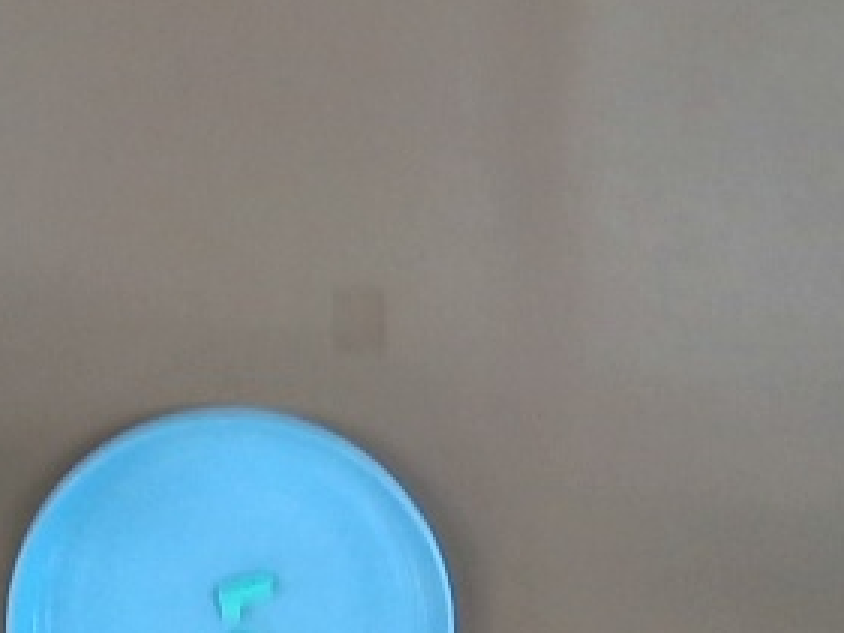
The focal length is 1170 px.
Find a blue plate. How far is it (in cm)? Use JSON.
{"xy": [229, 616], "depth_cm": 53.1}
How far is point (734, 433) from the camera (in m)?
0.535
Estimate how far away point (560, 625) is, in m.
0.539
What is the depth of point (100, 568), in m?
0.531
